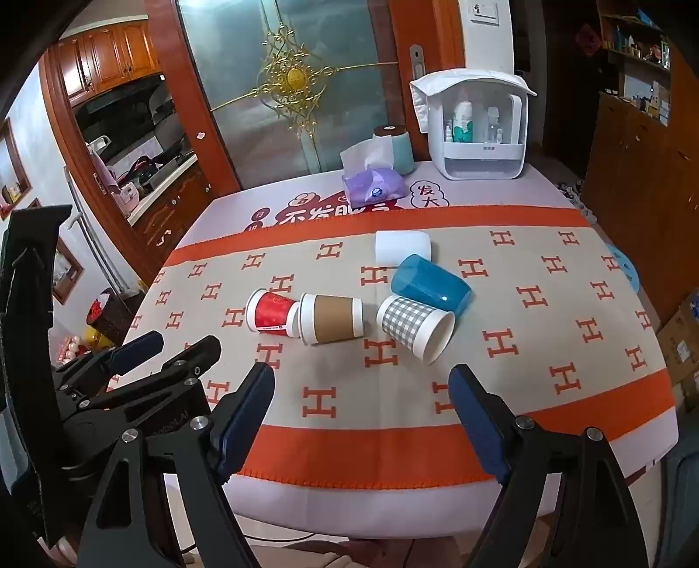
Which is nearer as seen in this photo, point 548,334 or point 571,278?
point 548,334

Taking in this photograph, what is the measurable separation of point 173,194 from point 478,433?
6.685 ft

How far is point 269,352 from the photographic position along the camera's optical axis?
1.334ft

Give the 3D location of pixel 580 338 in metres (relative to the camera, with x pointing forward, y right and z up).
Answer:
(0.322, 0.353, -0.061)

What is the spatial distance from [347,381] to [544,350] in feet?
0.966

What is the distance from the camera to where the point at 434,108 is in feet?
1.713

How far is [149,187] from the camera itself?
4.013 feet

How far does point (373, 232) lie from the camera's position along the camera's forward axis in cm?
55.4

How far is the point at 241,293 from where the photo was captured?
0.504 metres

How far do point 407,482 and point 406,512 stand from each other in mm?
40

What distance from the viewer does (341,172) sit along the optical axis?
0.787 meters

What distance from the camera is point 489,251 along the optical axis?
470 mm

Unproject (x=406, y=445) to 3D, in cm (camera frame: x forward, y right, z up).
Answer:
(29.0, 5.5, -17.7)

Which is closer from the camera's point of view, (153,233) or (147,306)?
(147,306)

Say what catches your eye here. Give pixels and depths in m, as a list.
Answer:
- white storage box (479, 130): 0.554 m
- purple tissue pack (373, 187): 0.595 m
- brown-sleeved paper cup (331, 318): 0.362 m
- white cup (403, 247): 0.439 m
- blue plastic cup (430, 284): 0.370 m
- red paper cup (271, 315): 0.382 m

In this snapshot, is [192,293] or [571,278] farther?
[192,293]

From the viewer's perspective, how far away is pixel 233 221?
71.2cm

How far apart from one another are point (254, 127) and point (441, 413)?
939 millimetres
